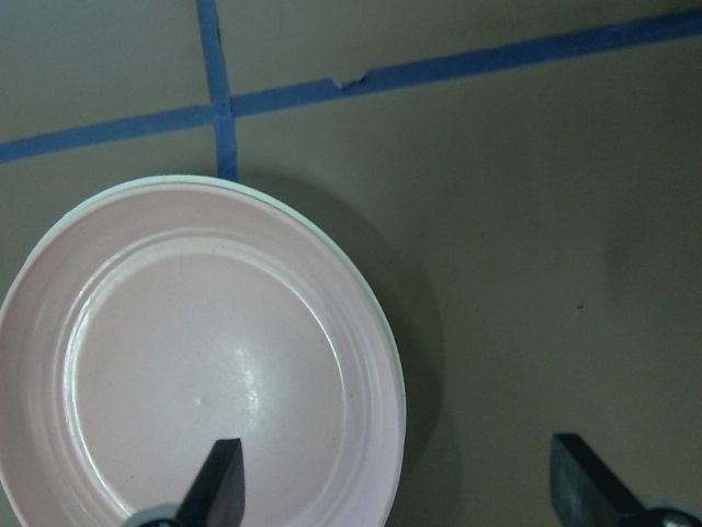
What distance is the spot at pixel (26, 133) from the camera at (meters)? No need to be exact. The depth is 0.28 m.
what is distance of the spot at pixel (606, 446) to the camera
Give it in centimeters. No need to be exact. Roughly 24 cm.
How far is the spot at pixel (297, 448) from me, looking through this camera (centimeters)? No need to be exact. Estimated at 26 cm.
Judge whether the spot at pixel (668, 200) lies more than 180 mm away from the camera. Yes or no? Yes
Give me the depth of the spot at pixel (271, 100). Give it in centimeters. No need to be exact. The depth is 25 cm.
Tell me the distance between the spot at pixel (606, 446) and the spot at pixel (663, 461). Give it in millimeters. Just about 25 mm.
